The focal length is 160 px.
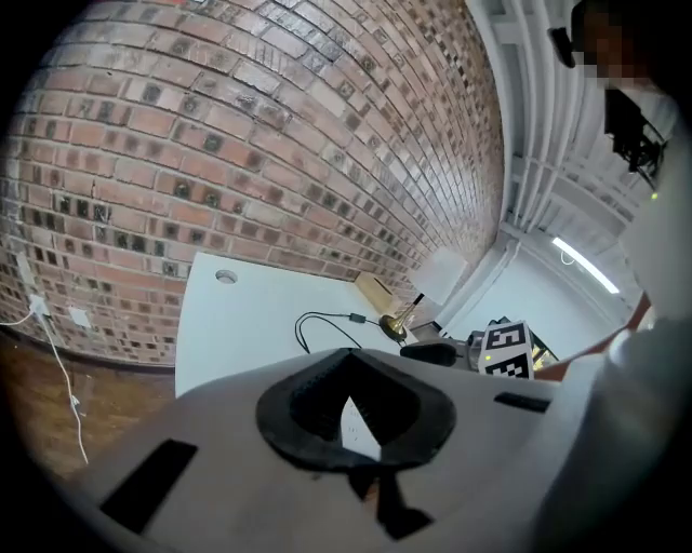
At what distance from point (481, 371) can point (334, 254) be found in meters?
0.60

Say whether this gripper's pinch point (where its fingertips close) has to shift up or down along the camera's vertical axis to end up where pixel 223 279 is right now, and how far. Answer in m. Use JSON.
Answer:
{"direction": "up", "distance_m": 0.031}

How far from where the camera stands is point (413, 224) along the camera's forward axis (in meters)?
0.84

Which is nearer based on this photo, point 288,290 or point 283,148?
point 283,148

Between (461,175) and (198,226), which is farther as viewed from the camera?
(461,175)

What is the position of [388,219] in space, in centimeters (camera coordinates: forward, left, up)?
(71.4, -19.1, 23.4)

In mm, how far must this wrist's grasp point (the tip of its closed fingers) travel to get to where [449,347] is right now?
216

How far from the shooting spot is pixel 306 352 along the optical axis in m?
0.33

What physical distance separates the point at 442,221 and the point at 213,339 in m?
1.27

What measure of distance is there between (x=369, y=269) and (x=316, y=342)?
0.56 meters

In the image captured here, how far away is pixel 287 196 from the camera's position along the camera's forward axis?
432 millimetres

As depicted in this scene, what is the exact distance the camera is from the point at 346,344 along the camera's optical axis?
1.405 feet

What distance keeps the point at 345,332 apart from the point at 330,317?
6.7 centimetres

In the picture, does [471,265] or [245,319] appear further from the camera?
[471,265]

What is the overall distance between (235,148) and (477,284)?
3967 mm

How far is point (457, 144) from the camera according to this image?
637mm

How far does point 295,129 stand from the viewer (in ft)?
1.08

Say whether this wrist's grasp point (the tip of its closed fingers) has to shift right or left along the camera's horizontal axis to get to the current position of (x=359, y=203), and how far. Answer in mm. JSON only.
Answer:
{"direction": "right", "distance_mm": 39}

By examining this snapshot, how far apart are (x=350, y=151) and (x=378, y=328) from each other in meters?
0.62

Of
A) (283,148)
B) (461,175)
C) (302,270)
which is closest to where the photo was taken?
(283,148)

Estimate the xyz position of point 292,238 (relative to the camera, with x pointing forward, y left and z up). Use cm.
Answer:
(52.3, 18.1, 10.9)

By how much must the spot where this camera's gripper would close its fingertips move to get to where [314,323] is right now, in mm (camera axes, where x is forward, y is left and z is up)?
(320, 98, -92)

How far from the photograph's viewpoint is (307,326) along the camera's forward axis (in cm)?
40.6

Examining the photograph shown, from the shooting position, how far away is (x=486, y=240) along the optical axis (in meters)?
2.19

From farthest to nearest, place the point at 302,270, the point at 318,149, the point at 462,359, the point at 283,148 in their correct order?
the point at 302,270 > the point at 318,149 > the point at 283,148 > the point at 462,359

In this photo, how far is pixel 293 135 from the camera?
1.110 ft

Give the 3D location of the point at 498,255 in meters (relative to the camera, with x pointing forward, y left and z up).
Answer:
(2.666, -3.172, 0.320)
